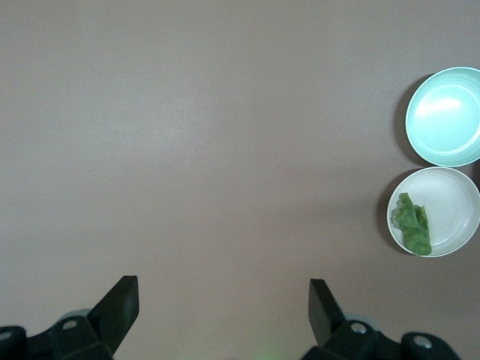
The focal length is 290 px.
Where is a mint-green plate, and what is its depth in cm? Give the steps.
Position in the image: (442, 121)
Edge pixels: (442, 70), (442, 166)
Size in the image = 166 - 70 = 96 px
Actual size ≈ 19.0 cm
Depth = focal length × actual size / size in the image = 290 × 19.0 / 96 = 57.4 cm
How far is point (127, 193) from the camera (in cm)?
64.5
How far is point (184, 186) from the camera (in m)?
0.640
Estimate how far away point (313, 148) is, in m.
0.621
